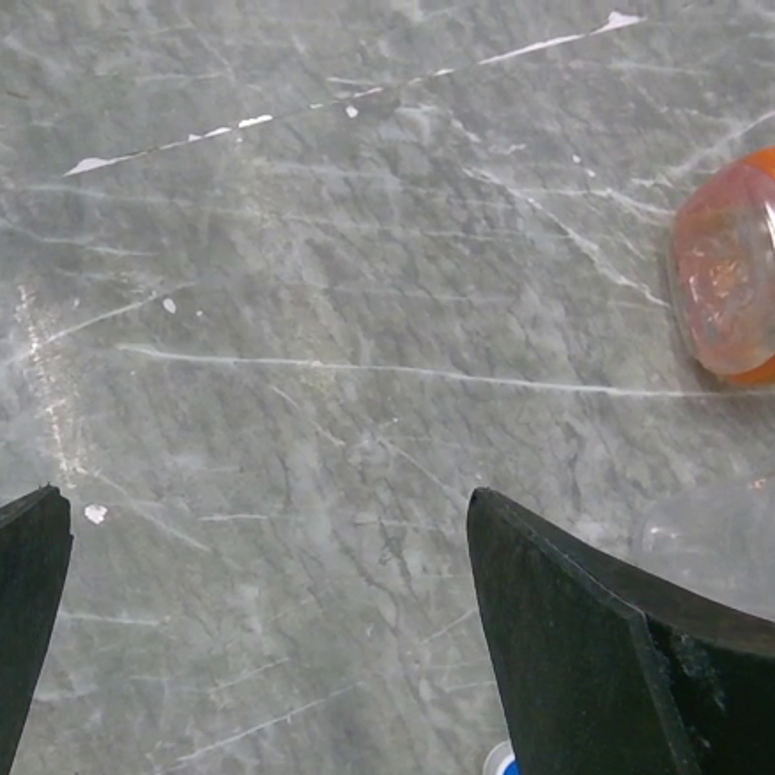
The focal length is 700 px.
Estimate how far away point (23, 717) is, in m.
0.126
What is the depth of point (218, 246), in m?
0.350
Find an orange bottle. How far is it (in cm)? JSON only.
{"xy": [756, 237], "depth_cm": 29.4}
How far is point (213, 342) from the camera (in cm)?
34.1
